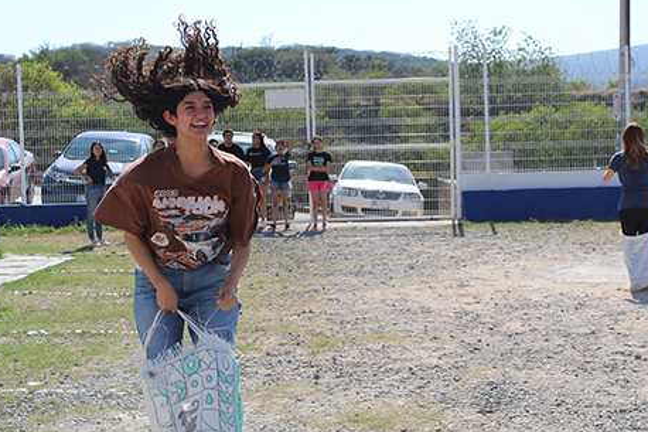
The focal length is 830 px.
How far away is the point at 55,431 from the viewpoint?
438 cm

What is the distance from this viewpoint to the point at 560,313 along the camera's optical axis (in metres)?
7.20

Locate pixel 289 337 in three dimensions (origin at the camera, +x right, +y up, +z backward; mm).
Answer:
(-273, -959, -6521)

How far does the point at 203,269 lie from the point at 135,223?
34 cm

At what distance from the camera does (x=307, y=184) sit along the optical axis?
15.0 meters

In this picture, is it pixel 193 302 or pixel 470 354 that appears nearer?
pixel 193 302

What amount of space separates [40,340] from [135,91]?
12.0 ft

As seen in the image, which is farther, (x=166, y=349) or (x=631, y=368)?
(x=631, y=368)

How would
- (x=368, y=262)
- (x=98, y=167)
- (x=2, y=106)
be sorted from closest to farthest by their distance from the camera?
(x=368, y=262) < (x=98, y=167) < (x=2, y=106)

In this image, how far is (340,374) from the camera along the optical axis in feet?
17.8

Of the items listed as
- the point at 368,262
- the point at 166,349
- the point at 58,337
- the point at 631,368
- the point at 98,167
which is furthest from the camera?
the point at 98,167

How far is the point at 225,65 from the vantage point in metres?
3.68

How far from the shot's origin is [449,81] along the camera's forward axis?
1534 centimetres

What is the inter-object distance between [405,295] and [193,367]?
5.35 m

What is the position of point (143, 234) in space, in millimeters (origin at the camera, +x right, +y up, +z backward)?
(-732, -75, -3368)

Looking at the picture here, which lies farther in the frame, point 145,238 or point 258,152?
point 258,152

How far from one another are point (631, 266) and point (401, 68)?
27.9ft

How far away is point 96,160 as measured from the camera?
42.2 feet

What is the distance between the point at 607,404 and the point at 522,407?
478 millimetres

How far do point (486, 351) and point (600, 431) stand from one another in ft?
5.67

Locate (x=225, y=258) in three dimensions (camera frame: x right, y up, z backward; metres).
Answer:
(-0.41, -0.18, -3.48)

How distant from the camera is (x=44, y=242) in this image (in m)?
13.4

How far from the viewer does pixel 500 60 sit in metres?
24.8
